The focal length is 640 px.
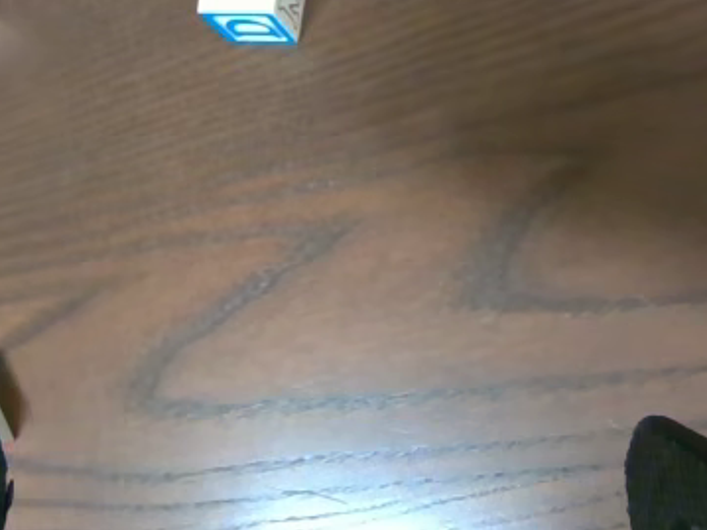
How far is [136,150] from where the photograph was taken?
0.845ft

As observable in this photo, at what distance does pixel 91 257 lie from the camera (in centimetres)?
26.0

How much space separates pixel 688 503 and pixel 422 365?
5.57 inches

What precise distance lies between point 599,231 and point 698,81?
0.056 m

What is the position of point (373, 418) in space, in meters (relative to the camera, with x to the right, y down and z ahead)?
(0.006, 0.054, 0.228)

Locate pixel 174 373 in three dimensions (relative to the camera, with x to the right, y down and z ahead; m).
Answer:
(-0.071, 0.042, 0.248)

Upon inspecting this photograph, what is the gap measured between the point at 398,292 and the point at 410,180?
0.131ft

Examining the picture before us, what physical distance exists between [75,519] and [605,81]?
0.259 metres

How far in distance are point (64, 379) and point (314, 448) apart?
0.112 metres

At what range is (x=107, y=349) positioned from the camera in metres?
0.256

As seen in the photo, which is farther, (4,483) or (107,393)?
(107,393)

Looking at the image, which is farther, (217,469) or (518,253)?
(217,469)

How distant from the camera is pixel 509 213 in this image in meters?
0.220

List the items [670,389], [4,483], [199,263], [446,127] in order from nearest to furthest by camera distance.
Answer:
1. [4,483]
2. [670,389]
3. [446,127]
4. [199,263]

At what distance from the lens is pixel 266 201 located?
0.242m

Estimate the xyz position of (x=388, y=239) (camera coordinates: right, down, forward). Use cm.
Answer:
(1.2, -0.9, 23.0)

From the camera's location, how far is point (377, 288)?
0.230m

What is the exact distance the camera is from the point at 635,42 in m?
0.212

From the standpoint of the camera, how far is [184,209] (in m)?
0.251

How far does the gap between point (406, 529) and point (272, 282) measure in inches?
3.85

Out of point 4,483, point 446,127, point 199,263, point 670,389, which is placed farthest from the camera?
point 199,263

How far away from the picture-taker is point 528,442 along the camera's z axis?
0.215 metres

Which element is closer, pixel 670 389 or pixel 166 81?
pixel 670 389
